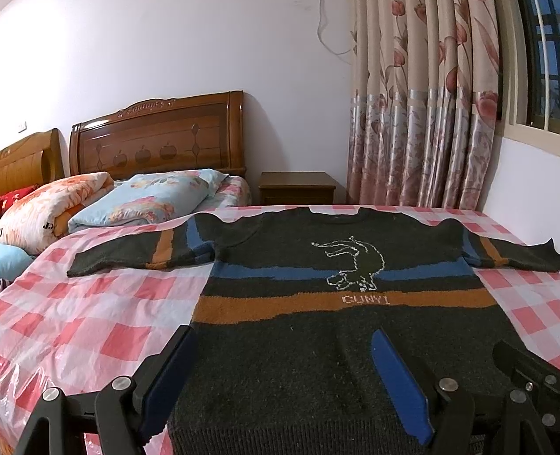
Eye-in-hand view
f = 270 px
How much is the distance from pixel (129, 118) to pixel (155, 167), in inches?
About 17.8 inches
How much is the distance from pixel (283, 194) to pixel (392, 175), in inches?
About 27.1 inches
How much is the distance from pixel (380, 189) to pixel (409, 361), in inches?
About 52.9 inches
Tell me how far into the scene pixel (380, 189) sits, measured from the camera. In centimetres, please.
About 131.5 centimetres
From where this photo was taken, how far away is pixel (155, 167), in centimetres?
About 175.0 centimetres
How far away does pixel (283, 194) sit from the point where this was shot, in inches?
About 63.8 inches
